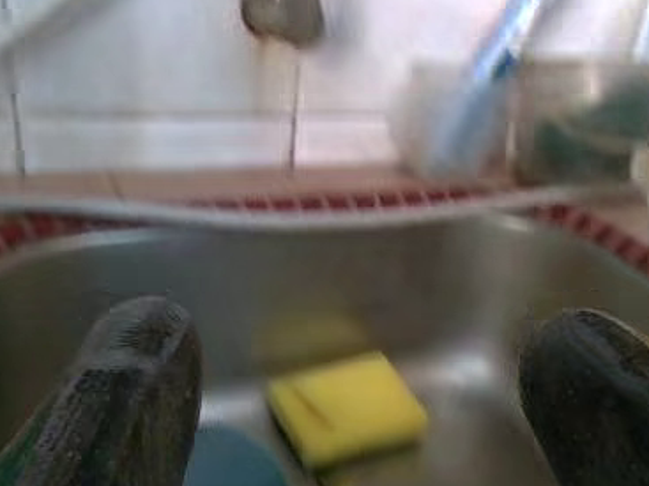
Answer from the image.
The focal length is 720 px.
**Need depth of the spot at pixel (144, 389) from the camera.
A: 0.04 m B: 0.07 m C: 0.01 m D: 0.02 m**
B: 0.07 m

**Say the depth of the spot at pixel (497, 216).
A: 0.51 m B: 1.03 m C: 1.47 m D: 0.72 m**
A: 0.51 m

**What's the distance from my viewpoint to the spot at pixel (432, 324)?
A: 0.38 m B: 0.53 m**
B: 0.53 m

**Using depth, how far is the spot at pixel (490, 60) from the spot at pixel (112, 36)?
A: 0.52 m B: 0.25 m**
B: 0.25 m

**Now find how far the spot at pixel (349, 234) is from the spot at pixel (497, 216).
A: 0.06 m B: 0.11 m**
B: 0.11 m

